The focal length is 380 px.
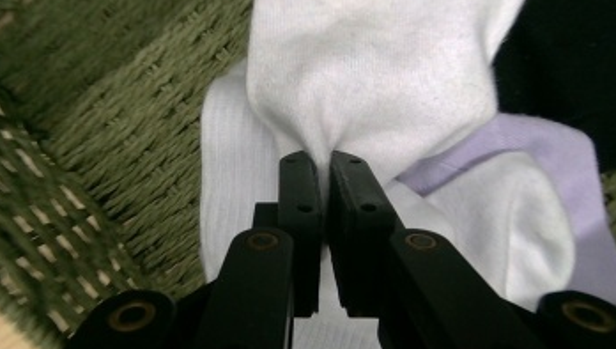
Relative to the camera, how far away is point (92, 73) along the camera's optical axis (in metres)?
0.157

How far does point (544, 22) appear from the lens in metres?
0.149

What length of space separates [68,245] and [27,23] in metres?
0.094

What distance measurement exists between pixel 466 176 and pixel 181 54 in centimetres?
12.1

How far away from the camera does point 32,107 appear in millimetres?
156

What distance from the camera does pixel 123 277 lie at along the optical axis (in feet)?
0.490

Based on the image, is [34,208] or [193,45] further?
[193,45]

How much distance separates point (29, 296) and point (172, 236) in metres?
0.065

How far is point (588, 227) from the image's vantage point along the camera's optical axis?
0.525 ft

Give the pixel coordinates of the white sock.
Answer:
(379, 69)

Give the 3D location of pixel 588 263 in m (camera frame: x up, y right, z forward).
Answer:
(-0.036, 0.114, 0.159)

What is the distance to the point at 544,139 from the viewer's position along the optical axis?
0.144 m

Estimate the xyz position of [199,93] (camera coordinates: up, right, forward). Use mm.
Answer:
(35, -46, 162)

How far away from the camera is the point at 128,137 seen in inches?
6.38

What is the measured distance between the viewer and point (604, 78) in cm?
14.8

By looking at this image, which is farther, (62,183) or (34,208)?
(62,183)

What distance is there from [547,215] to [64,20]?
7.93 inches
